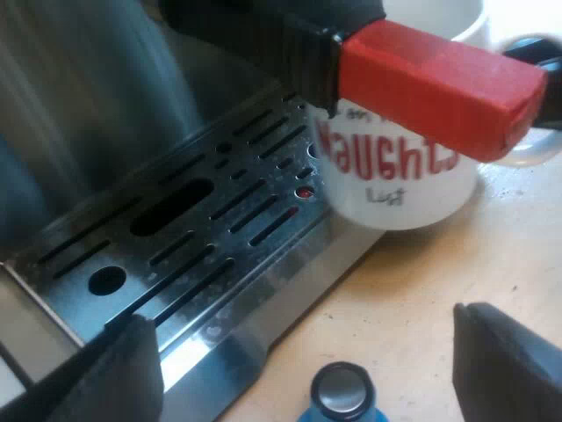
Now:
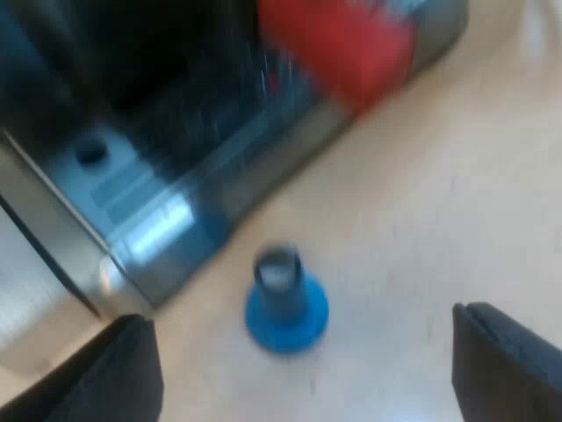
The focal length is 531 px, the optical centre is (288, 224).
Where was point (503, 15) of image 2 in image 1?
hidden
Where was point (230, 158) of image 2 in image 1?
[267, 275]
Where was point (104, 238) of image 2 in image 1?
hidden
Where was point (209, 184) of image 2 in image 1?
[246, 305]
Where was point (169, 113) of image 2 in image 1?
[196, 233]
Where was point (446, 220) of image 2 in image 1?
hidden
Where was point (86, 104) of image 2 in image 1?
[103, 230]
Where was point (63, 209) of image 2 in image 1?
[73, 348]
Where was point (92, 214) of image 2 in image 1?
hidden
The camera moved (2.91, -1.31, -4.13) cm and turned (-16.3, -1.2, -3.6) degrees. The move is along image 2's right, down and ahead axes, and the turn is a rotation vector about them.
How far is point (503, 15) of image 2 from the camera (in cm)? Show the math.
Same point in image 1: hidden, so can't triangulate
Estimated depth: about 41.1 cm
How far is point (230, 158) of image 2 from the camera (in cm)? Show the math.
Same point in image 1: (267, 275)
Lens distortion: small
Corrected for the turn = (267, 275) rotated by (16.3, 1.2, 3.6) degrees = (280, 122)
Parallax in x = 280 - 230 = 50 px
Pixels from centre = 280 - 288 = -8 px
Depth = (focal length * move right - pixels from centre * move ahead) / parallax = (531 * 2.91 - (-8) * (-4.13)) / 50 = (1545.21 - 33.04) / 50 = 1512.17 / 50 = 30.2 cm
